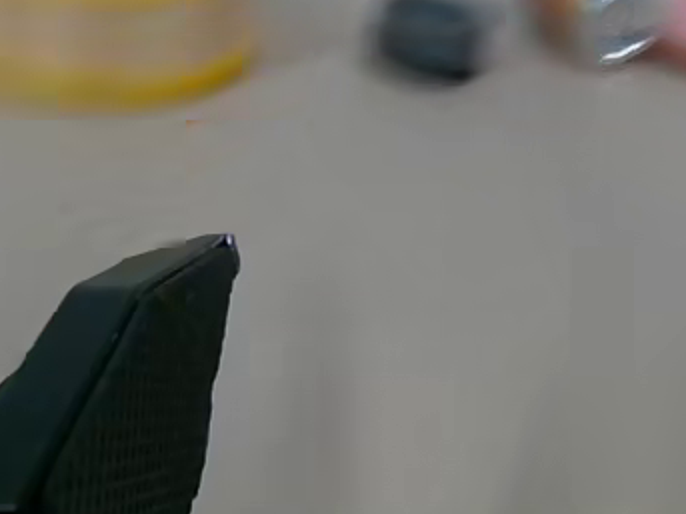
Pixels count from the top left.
Work out which of the point at (595, 13) and the point at (155, 403) is closer to the camera.
[A] the point at (155, 403) [B] the point at (595, 13)
A
Check whether the distance from the camera to the point at (103, 493) exceeds 5 cm.
[A] No [B] Yes
B
Determine the distance from the point at (169, 471) to the point at (3, 417).
[A] 0.5 cm [B] 1.0 cm [C] 0.3 cm [D] 2.1 cm
D
Camera distance of the point at (3, 417)?
[A] 3.5 cm [B] 6.5 cm
B
depth of the point at (69, 469)
[A] 4.4 cm [B] 6.2 cm [C] 8.9 cm
B
At what distance from the camera does the point at (169, 471) appear?
[A] 8.1 cm [B] 4.6 cm [C] 14.2 cm
A
